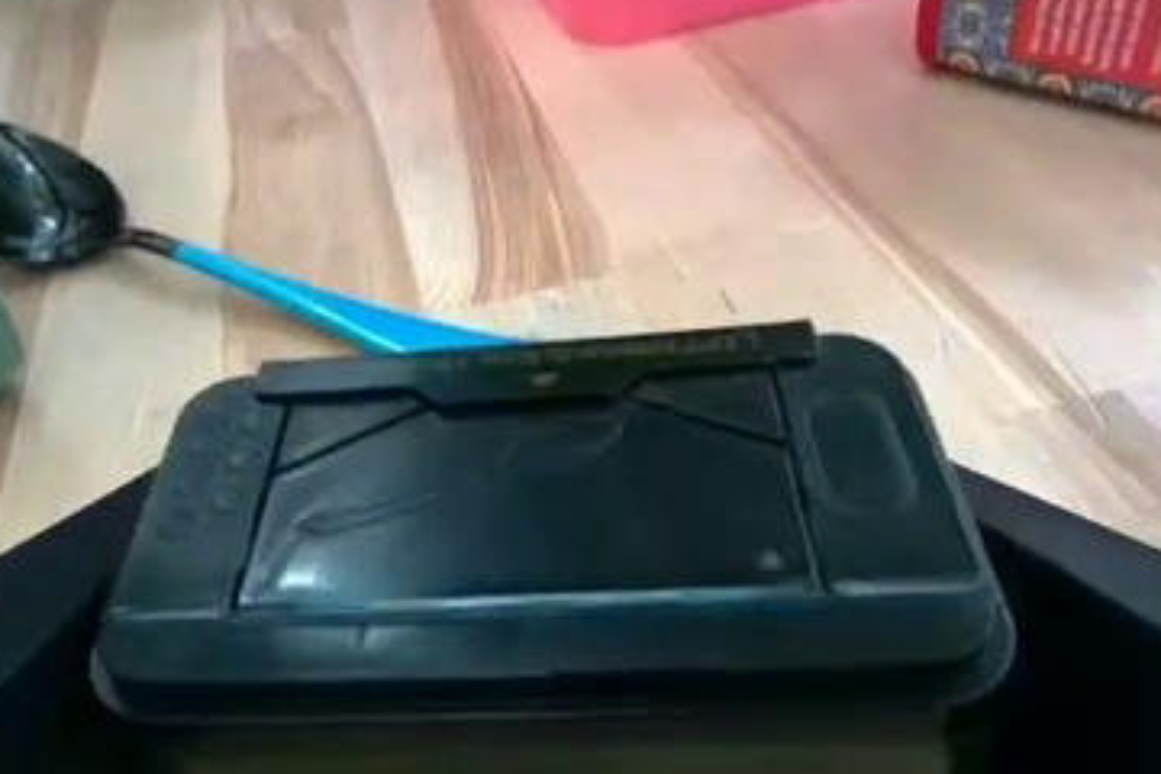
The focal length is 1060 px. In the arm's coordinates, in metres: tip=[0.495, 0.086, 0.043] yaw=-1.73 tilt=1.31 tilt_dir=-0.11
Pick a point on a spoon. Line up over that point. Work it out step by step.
Spoon: pixel (4, 185)
Going straight down, the gripper lands at: (623, 766)
Gap right in the picture ~ -0.127 m
Gap up in the picture ~ 0.145 m
Picture right, in the arm's axes = (cos(yaw), sin(yaw)) = (cos(-1.73), sin(-1.73)) = (-0.159, -0.987)
Picture up, in the arm's axes = (-sin(yaw), cos(yaw)) = (0.987, -0.159)
Move = gap right * picture right + gap up * picture up = -0.127 * (-0.159, -0.987) + 0.145 * (0.987, -0.159) = (0.163, 0.102) m
Target = tip + move = (0.495, 0.086) + (0.163, 0.102) = (0.658, 0.188) m
Distance to move = sqrt(0.163**2 + 0.102**2) = 0.192 m
Lined up already (within 0.02 m)? 0.192 >= 0.02, so no
